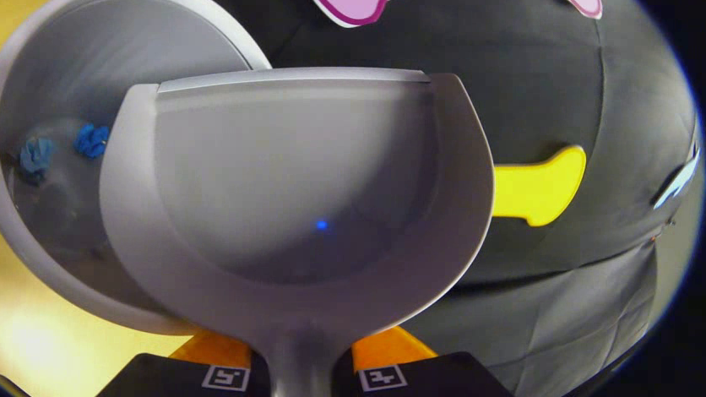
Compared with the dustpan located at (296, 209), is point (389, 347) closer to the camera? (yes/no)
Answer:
Yes.
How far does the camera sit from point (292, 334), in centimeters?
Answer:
9.9cm.
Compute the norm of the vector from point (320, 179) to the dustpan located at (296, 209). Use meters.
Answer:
0.022m.
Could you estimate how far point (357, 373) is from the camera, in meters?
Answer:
0.073m.
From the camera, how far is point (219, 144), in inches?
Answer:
5.1in.
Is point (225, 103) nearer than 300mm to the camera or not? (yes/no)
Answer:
Yes.
